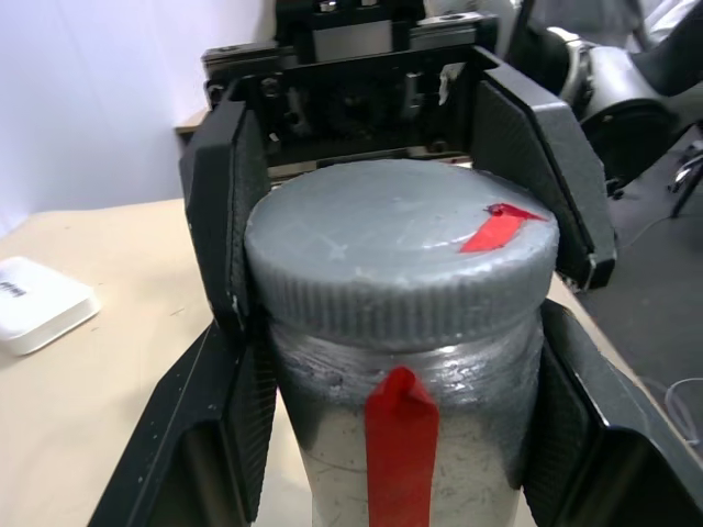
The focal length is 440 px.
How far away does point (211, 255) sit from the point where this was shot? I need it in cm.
The depth is 6.5 cm.

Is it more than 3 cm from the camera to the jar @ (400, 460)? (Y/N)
Y

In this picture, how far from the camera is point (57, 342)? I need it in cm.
39.3 cm or so.

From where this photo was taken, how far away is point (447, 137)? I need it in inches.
It's roughly 4.9 in from the lens.

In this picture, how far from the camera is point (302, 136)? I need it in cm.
Approximately 12.5 cm.

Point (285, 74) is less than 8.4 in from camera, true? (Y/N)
Y

